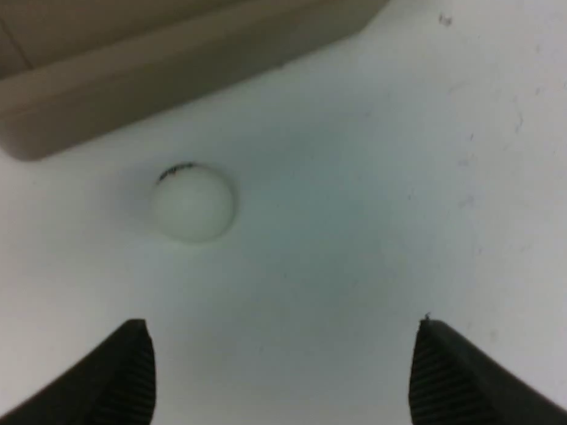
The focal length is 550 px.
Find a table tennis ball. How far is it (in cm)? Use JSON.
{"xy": [193, 200], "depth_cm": 28.8}
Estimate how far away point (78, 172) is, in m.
0.282
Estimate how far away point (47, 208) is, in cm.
26.9
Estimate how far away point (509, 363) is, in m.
0.289
